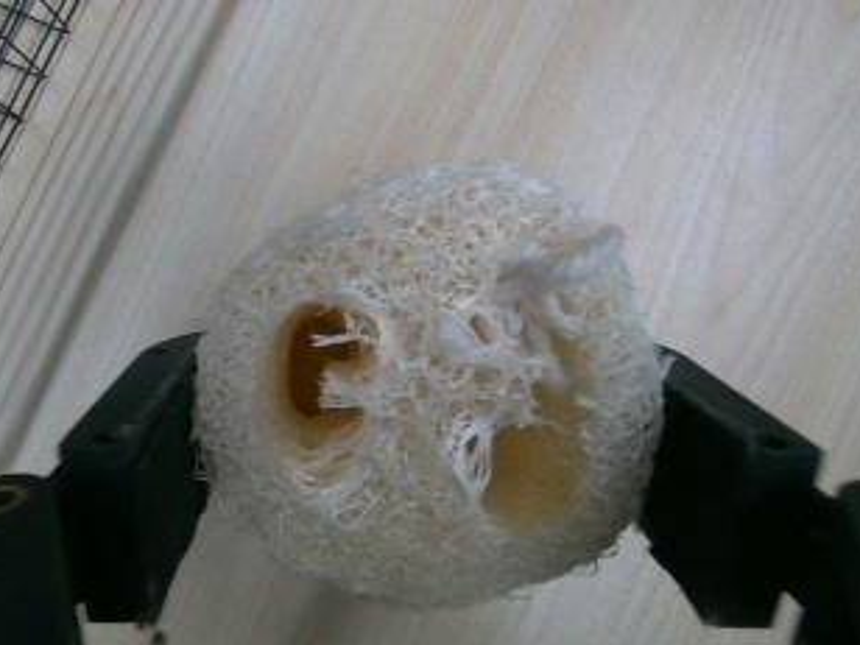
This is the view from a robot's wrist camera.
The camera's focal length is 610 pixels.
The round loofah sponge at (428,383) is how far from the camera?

approximately 2.6 in

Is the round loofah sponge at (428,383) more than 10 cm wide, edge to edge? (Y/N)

N

